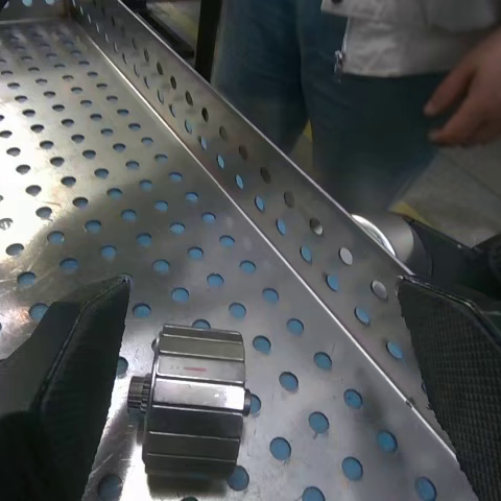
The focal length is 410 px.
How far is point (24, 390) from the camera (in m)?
0.060
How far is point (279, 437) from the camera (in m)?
0.122
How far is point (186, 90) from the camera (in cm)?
20.2
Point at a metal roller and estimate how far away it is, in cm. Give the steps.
Location: (193, 399)
Endpoints: (185, 476), (192, 328)
Size in the image = √((192 - 185)² + (476 - 328)²) = 148 px
True size ≈ 3.9 cm
Distance from the camera = focal length × true size / size in the image = 410 × 3.9 / 148 = 10.8 cm
